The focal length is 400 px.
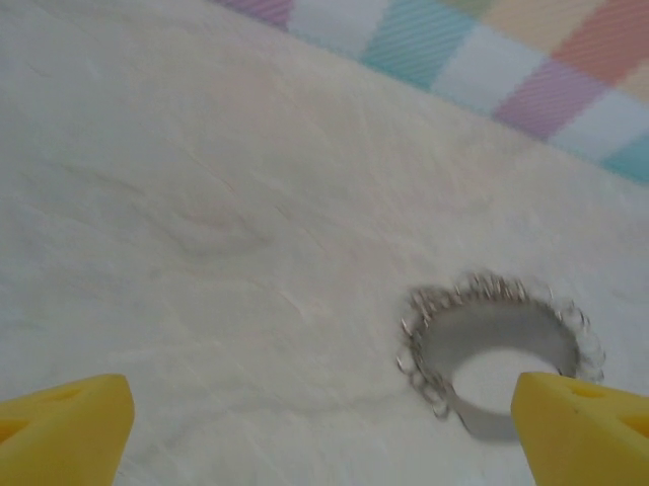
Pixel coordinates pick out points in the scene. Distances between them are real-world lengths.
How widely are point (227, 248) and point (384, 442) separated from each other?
0.560ft

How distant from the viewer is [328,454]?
0.818 feet

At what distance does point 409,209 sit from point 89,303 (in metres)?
0.260

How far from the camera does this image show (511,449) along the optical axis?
0.294 metres

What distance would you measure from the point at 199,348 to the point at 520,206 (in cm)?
35.0

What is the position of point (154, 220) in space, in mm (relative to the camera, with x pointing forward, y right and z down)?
(275, -114, -17)

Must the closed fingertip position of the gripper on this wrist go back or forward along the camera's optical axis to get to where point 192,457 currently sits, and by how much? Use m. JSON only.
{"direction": "forward", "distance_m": 0.131}

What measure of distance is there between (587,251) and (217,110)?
40.3 cm

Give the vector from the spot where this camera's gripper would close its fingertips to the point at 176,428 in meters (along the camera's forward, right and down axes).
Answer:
(0.135, -0.082, 0.071)

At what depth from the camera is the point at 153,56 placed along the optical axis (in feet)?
1.099

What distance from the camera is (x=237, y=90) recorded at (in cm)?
35.0

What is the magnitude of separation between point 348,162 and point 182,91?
153 mm

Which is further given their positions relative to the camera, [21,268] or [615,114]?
[615,114]

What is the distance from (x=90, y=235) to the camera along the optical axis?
25.6cm

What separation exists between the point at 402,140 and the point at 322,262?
169 mm

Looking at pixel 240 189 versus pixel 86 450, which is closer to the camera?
pixel 86 450

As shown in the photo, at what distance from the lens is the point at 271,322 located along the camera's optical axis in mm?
273

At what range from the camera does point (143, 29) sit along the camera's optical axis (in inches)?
13.53

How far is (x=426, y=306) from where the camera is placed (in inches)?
12.65

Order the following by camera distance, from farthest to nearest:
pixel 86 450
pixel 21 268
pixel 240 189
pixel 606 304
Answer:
pixel 606 304, pixel 240 189, pixel 21 268, pixel 86 450

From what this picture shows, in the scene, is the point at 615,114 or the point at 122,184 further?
the point at 615,114

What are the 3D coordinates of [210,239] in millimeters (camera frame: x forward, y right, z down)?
(283, -77, -3)

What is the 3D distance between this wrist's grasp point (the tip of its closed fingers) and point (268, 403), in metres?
0.173

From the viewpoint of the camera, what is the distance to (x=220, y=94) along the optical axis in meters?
0.342

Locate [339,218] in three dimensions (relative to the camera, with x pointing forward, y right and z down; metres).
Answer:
(0.329, 0.017, -0.022)

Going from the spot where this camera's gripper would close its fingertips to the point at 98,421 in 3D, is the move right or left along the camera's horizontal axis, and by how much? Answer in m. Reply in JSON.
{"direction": "left", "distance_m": 0.046}

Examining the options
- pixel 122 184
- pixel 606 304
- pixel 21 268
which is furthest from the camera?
pixel 606 304
